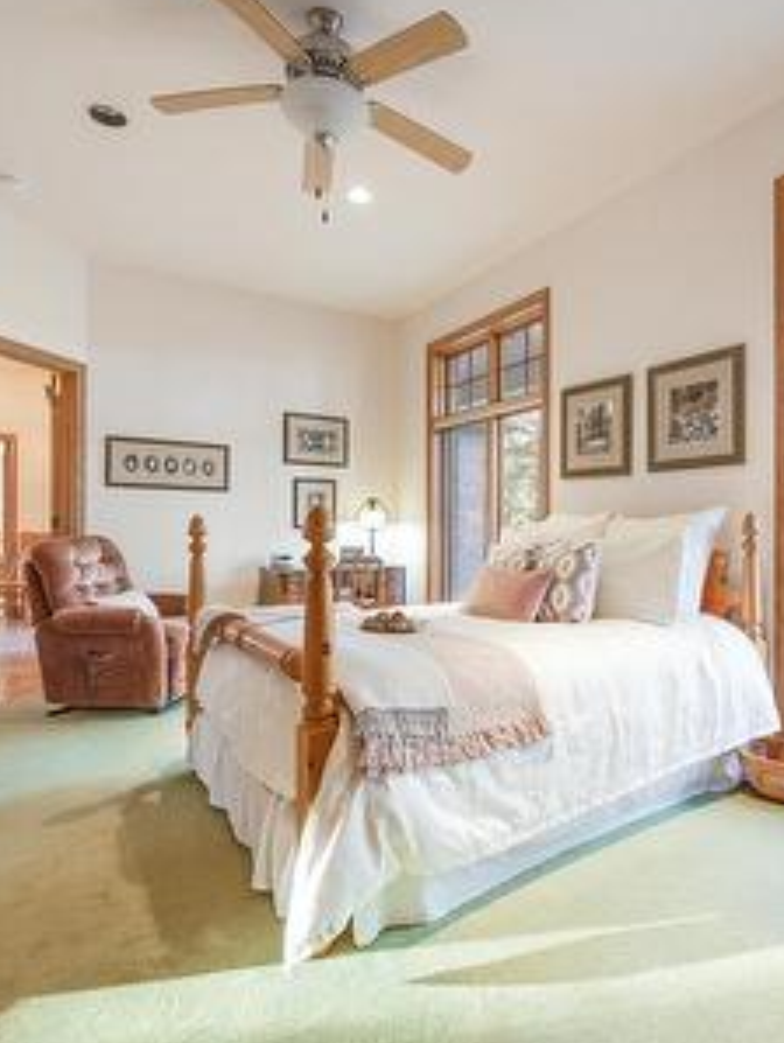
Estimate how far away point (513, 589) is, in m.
2.946
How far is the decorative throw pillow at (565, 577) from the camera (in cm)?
291.8
